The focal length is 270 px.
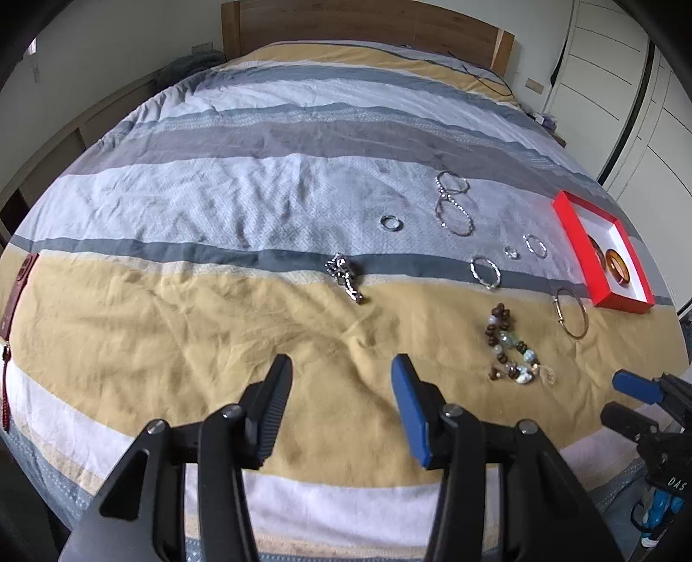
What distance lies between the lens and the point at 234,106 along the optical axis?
48.9 centimetres

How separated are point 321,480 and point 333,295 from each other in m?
0.14

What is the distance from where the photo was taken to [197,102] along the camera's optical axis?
53.4 cm

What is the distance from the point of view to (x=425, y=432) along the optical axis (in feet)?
0.23

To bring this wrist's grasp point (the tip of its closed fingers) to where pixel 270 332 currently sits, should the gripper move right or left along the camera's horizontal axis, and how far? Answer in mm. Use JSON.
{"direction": "left", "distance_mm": 54}

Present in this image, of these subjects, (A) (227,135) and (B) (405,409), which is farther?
(A) (227,135)

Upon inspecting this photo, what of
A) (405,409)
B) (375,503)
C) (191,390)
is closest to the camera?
(405,409)

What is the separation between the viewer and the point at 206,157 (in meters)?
0.34

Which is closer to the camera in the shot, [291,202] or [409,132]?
[291,202]

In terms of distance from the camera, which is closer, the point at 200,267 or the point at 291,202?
the point at 200,267

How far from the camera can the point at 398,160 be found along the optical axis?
0.35 m

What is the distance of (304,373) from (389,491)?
102mm

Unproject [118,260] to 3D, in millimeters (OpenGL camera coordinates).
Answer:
(-250, 34, -217)

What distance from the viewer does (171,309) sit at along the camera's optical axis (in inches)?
7.72

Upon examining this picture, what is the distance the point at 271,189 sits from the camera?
0.29 m

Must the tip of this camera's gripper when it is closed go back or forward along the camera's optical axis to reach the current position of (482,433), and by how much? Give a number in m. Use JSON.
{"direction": "back", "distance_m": 0.068}

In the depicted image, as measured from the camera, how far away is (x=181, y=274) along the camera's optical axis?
8.60 inches

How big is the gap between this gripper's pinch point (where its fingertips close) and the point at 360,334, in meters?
0.07

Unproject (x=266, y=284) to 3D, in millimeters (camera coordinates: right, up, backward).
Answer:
(-65, 6, -221)

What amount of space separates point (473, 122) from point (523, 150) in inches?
6.03

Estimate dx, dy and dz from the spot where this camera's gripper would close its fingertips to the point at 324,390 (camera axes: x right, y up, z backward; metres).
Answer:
(-0.012, -0.033, -0.043)

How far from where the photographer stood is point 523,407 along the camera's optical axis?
0.553ft

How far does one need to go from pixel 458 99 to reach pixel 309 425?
3.406 ft

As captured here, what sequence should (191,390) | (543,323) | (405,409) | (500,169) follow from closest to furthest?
(405,409), (191,390), (543,323), (500,169)

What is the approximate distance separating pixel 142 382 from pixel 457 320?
26.9 cm

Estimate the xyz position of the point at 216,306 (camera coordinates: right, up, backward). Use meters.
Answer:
(-0.105, -0.013, -0.203)

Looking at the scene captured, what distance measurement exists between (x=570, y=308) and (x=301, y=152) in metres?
0.42
